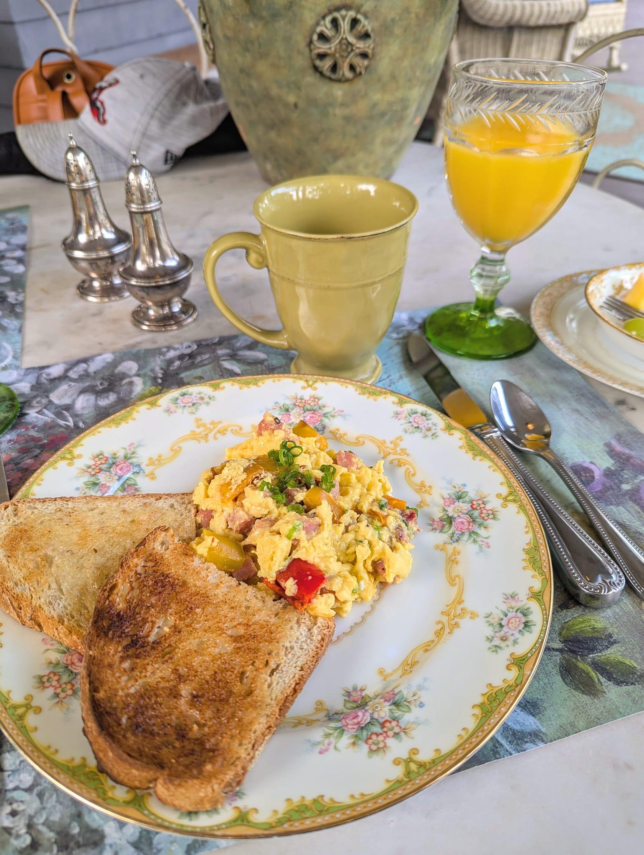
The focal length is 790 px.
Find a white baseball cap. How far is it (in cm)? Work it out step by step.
Location: (132, 120)
Endpoints: (26, 154), (221, 91)
Size in pixels = √((221 - 26)² + (154 - 91)²) = 205 px
True size ≈ 18.4 cm
Distance = focal length · true size / size in pixels = 790 · 18.4 / 205 = 70.9 cm
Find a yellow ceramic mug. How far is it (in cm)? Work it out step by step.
Location: (327, 268)
Endpoints: (313, 372), (337, 175)
Size in pixels = √((337 - 313)² + (372 - 175)²) = 198 px
True size ≈ 10.9 cm
Distance = focal length · true size / size in pixels = 790 · 10.9 / 198 = 43.5 cm
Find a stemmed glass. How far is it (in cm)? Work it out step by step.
Location: (510, 180)
Endpoints: (470, 357), (536, 61)
Size in pixels = √((536 - 470)² + (357 - 61)²) = 303 px
True size ≈ 17.2 cm
Distance = focal length · true size / size in pixels = 790 · 17.2 / 303 = 44.8 cm
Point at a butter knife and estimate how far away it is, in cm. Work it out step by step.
Location: (556, 522)
Endpoints: (409, 337), (612, 602)
Size in pixels = √((612 - 409)² + (602 - 337)²) = 334 px
True size ≈ 15.2 cm
Distance = focal length · true size / size in pixels = 790 · 15.2 / 334 = 36.0 cm
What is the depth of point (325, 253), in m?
0.403
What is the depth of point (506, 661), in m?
0.304
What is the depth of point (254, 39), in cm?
52.8
